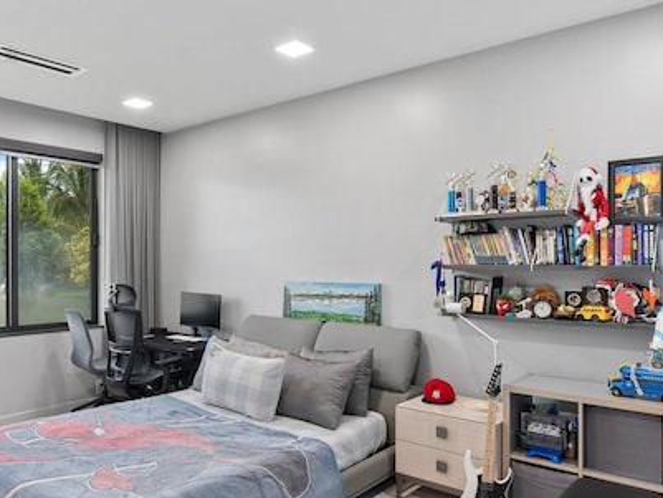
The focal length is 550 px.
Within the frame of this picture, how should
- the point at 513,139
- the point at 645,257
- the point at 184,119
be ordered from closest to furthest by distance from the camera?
the point at 645,257, the point at 513,139, the point at 184,119

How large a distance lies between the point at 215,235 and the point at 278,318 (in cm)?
115

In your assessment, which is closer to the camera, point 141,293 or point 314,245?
point 314,245

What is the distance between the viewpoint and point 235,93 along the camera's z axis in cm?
423

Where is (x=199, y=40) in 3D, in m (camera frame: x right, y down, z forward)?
(-0.78, -1.22, 3.21)

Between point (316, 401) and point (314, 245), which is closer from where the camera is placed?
point (316, 401)

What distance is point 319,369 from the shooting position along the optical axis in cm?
341

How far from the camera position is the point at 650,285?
9.63 feet

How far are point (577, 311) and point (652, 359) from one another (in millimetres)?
416

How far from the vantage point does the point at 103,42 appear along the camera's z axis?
318cm

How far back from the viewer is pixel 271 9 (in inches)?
112

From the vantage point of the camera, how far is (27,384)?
4550 millimetres

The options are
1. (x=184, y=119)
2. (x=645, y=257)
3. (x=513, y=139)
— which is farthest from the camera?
(x=184, y=119)

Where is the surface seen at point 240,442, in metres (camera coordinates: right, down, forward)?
(-0.48, 1.01, 2.85)

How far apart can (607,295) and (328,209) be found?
1998mm

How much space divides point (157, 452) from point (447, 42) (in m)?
2.78

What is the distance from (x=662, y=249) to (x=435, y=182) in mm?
1325

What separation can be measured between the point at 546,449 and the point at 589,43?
7.15 ft

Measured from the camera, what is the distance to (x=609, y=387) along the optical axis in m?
2.78

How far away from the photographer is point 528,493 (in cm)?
285

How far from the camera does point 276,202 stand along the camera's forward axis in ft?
15.0

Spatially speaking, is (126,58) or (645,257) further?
(126,58)

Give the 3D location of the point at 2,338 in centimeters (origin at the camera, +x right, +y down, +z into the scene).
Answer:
(-275, 74, 442)
